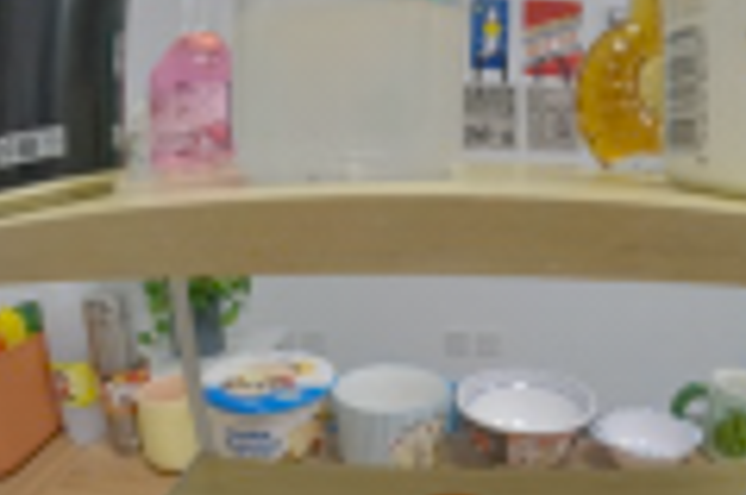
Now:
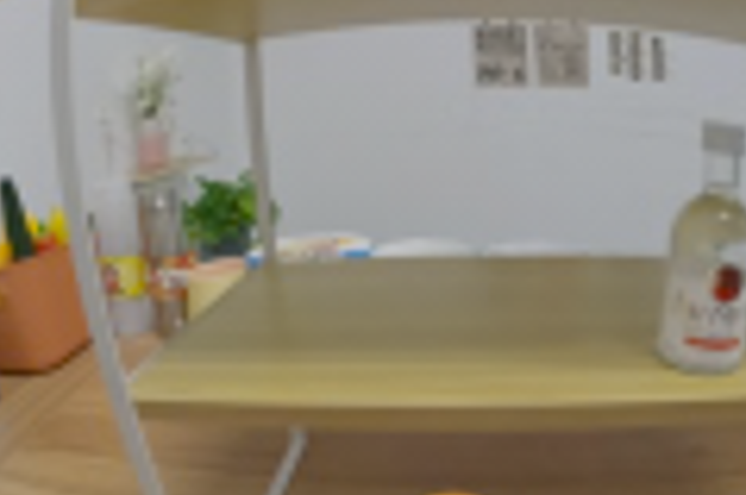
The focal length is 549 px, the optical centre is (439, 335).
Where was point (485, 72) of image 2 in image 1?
[472, 133]
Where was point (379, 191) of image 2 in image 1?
hidden
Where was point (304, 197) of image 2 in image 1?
hidden
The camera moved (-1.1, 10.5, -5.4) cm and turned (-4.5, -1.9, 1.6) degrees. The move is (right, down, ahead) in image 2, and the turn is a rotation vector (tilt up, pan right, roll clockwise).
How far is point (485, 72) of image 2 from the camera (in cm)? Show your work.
In image 1: (472, 133)
Lens distortion: too large to triangulate
Depth ≈ 177.6 cm
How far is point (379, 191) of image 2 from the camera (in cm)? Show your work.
In image 1: hidden, so can't triangulate
Depth ≈ 197.2 cm
